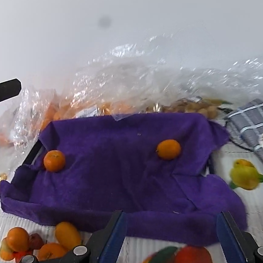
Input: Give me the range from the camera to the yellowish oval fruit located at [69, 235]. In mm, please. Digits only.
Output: 195
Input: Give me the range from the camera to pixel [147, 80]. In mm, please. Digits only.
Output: 369
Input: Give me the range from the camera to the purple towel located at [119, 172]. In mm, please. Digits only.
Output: 285
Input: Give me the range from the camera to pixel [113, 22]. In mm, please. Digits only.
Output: 372
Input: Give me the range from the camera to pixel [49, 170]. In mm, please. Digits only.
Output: 306
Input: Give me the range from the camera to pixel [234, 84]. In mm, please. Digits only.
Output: 287
